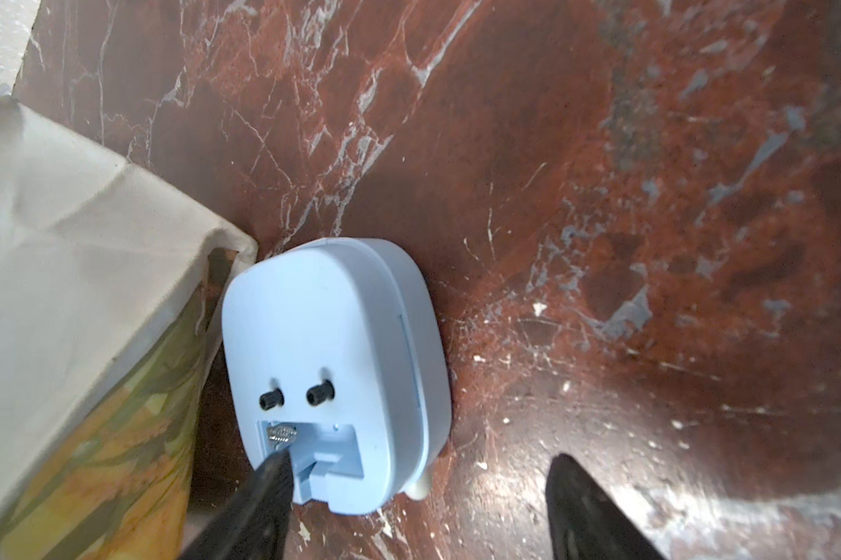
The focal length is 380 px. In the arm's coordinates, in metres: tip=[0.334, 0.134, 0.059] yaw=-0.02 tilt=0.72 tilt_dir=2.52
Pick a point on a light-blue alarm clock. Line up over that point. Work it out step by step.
Light-blue alarm clock: pixel (333, 358)
Spot straight below the gripper: (501, 393)
Gap right in the image ≈ -0.042 m
Gap up in the image ≈ 0.014 m
Image right, in the arm's axes = (cos(yaw), sin(yaw)) = (cos(-0.02), sin(-0.02)) = (1.000, -0.020)
Image up, in the arm's axes = (-sin(yaw), cos(yaw)) = (0.020, 1.000)
Move = gap right × image right + gap up × image up = -0.042 × (1.000, -0.020) + 0.014 × (0.020, 1.000) = (-0.042, 0.015) m
Target = tip + move = (0.334, 0.134) + (-0.042, 0.015) = (0.292, 0.149) m
Distance to move = √((-0.042)² + 0.015²) = 0.045 m
Already lined up (within 0.02 m)? 0.045 ≥ 0.02, so no
